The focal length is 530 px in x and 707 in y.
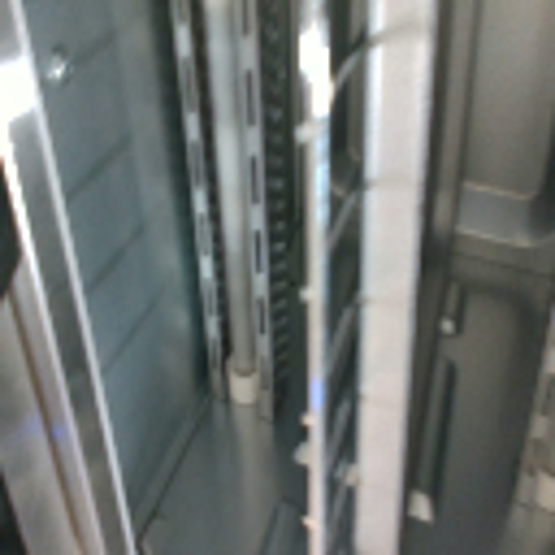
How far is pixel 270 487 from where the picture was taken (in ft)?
0.73

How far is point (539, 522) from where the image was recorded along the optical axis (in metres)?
0.21

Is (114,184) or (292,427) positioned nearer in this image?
(114,184)

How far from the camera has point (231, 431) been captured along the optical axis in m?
0.24

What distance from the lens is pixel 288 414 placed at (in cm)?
24.4

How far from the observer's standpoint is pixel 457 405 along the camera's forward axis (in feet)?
0.81

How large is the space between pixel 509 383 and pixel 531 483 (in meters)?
0.04

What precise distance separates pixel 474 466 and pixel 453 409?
2.3 centimetres

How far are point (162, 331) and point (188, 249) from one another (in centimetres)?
2.8

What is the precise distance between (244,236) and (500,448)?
12.9 centimetres

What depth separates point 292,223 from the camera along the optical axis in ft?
1.06

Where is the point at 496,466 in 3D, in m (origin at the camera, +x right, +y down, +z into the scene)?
(0.091, 0.060, 0.226)

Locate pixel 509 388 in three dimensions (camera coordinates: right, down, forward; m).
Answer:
(0.108, 0.039, 0.252)

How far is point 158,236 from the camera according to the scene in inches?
7.73

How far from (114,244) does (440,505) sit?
0.478 ft

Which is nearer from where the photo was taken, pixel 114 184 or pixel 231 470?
pixel 114 184

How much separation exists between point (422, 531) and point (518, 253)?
0.503ft

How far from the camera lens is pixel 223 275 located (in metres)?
0.23

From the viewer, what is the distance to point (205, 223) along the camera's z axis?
0.700ft

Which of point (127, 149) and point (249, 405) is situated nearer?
point (127, 149)

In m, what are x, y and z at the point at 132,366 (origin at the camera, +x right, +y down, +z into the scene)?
(-0.052, 0.024, 0.191)
